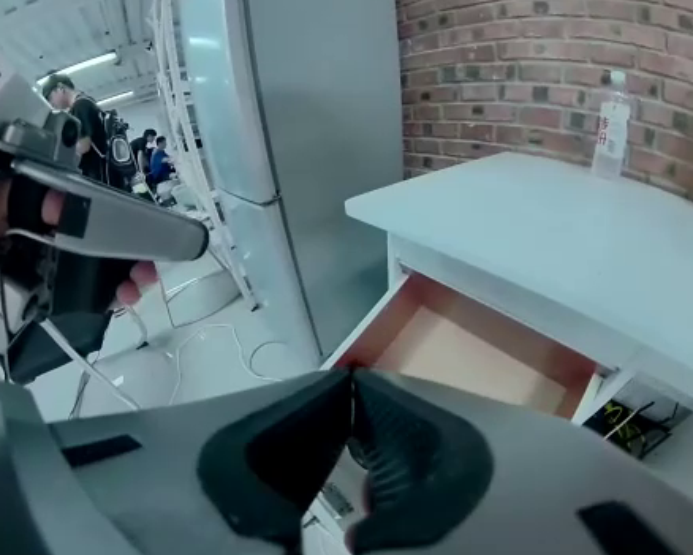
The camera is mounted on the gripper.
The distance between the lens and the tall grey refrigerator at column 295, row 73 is 40.3 cm.
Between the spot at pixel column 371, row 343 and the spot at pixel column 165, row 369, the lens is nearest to the spot at pixel column 371, row 343.
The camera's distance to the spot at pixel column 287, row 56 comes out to 37.3 cm.
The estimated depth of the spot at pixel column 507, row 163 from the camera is 42.0 cm.
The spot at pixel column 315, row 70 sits 42.7 cm from the camera.
